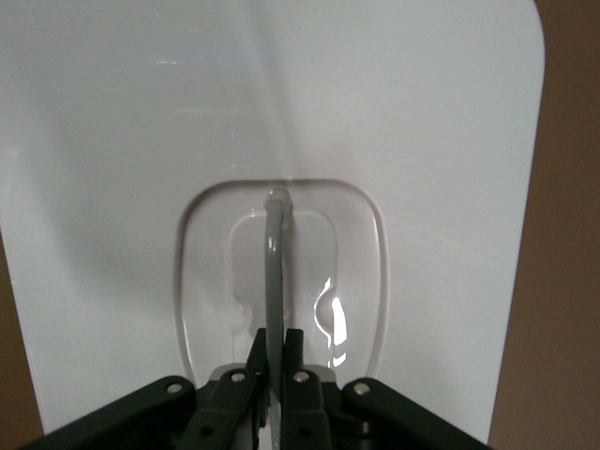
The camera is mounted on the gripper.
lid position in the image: (281, 112)
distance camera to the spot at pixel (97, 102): 17.7 cm
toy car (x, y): no toy car in this image
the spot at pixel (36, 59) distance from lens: 16.9 cm
